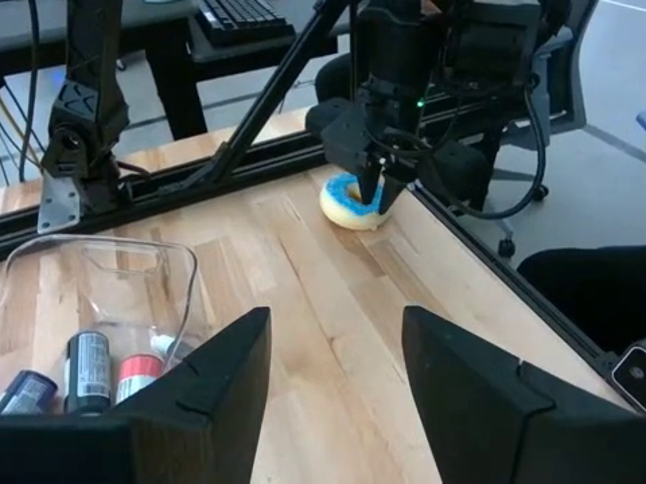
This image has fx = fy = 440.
The z-distance from the camera to the spot at (156, 336) is 39.9 cm.
Measured from the camera, the spot at (14, 305) is 44.3 cm away.
The real-world distance between the spot at (12, 59) and the spot at (545, 196) is approximately 182.7 cm.
Looking at the spot at (639, 19) and the spot at (545, 196), what sits nearer the lens is the spot at (545, 196).
